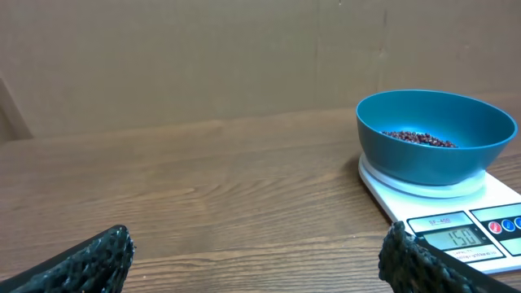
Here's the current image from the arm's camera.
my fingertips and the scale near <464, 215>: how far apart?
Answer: about 30 cm
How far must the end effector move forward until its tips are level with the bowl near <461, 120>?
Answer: about 27 cm
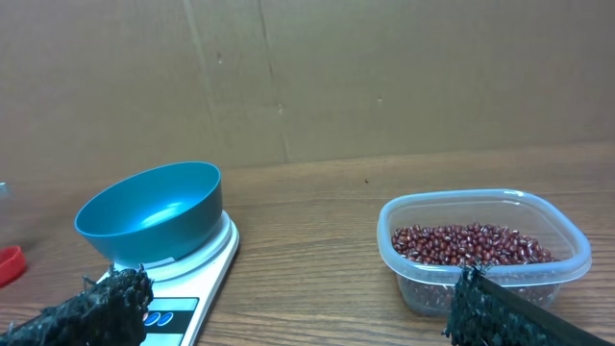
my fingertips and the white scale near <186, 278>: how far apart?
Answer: about 30 cm
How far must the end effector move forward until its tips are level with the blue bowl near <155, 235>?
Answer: about 18 cm
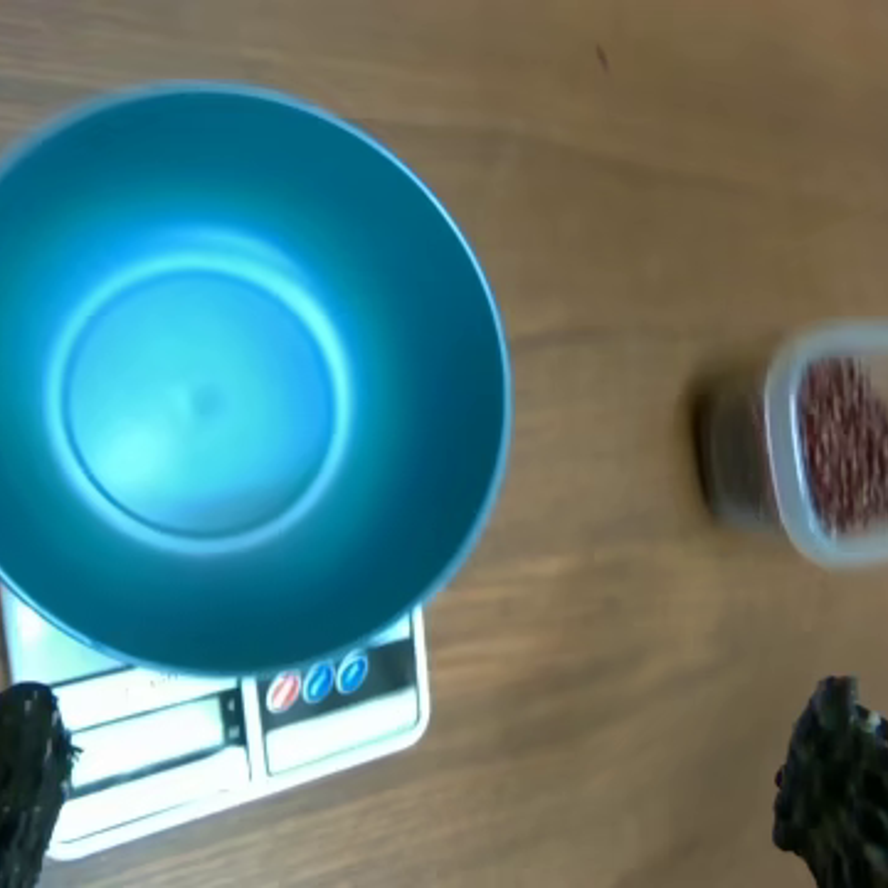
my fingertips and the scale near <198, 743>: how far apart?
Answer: about 22 cm
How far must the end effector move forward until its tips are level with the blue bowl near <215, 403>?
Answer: about 19 cm
